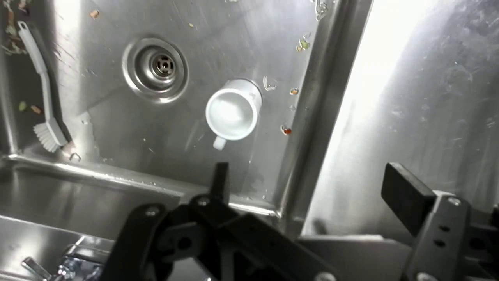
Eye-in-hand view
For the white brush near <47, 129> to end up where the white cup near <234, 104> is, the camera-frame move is 40 cm right, 4 cm up and 14 cm back.
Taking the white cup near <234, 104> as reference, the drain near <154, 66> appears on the left side in the photo.
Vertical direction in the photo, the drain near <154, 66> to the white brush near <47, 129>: down.
